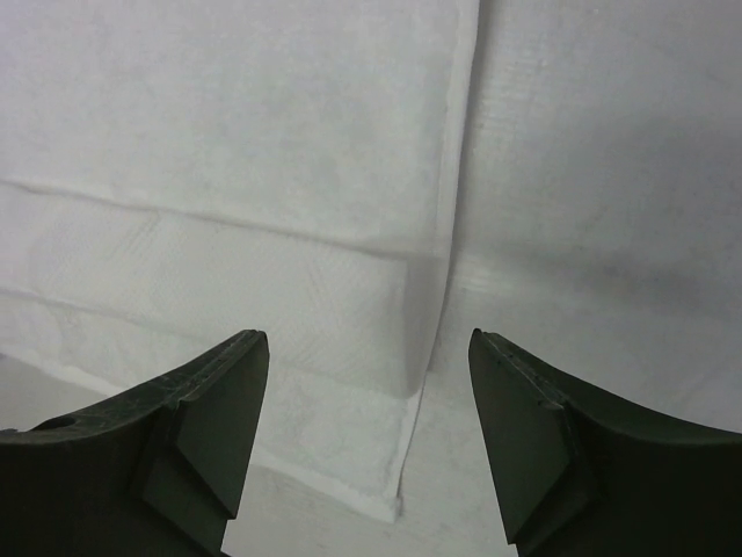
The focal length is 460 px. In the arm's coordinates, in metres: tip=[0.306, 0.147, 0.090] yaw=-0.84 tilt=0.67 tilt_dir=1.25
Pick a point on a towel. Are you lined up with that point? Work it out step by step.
Towel: at (223, 167)
Where the gripper would land, going straight down: (424, 268)
Error right in the image ≈ -0.112 m
Error up in the image ≈ 0.045 m
Image right, in the arm's axes = (cos(yaw), sin(yaw)) = (cos(-0.84), sin(-0.84)) = (0.667, -0.745)
Image up, in the arm's axes = (-sin(yaw), cos(yaw)) = (0.745, 0.667)
Move = error right × image right + error up × image up = -0.112 × (0.667, -0.745) + 0.045 × (0.745, 0.667) = (-0.041, 0.113) m
Target = tip + move = (0.306, 0.147) + (-0.041, 0.113) = (0.265, 0.260) m
Distance to move = √((-0.041)² + 0.113²) = 0.120 m
Lined up (within 0.02 m)? 0.120 ≥ 0.02, so no
